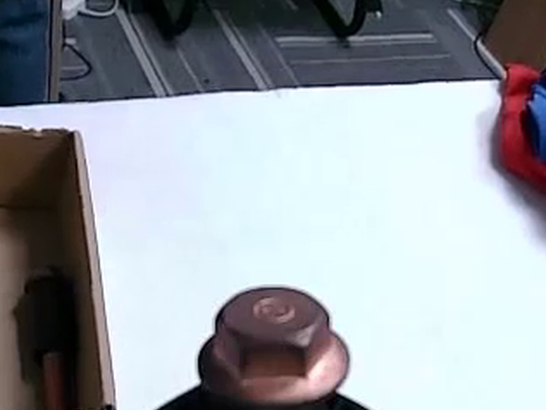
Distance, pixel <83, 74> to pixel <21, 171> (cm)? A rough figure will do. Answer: 128 cm.
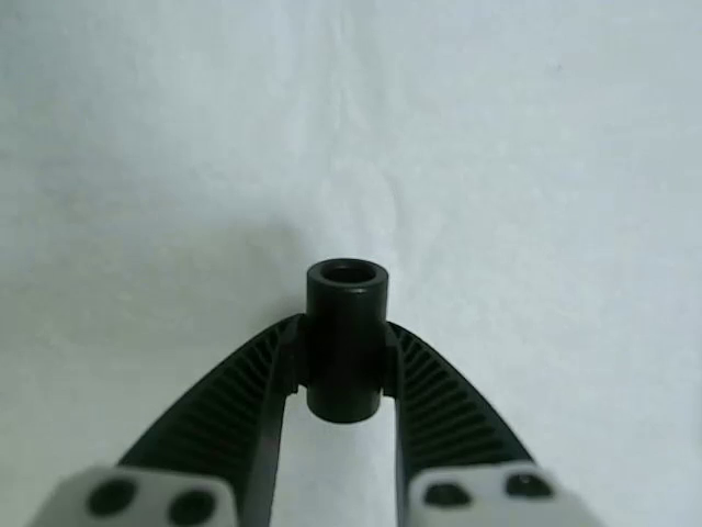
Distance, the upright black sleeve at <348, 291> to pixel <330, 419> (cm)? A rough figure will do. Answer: 4 cm.
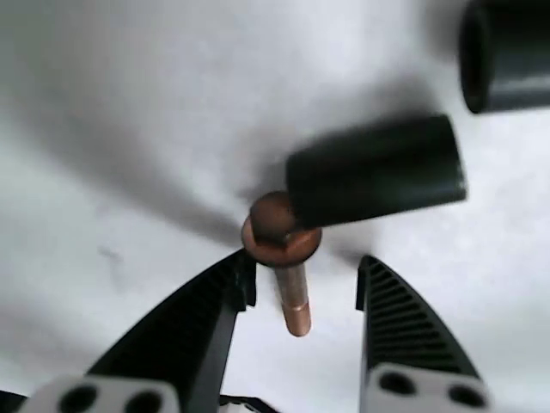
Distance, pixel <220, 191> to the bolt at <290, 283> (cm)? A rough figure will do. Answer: 4 cm.
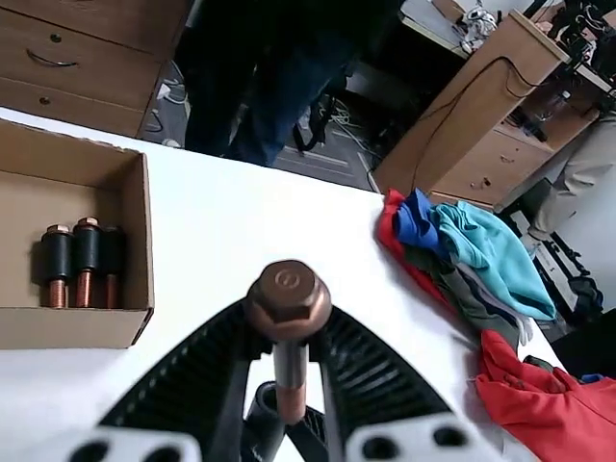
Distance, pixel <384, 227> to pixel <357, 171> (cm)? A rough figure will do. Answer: 158 cm.
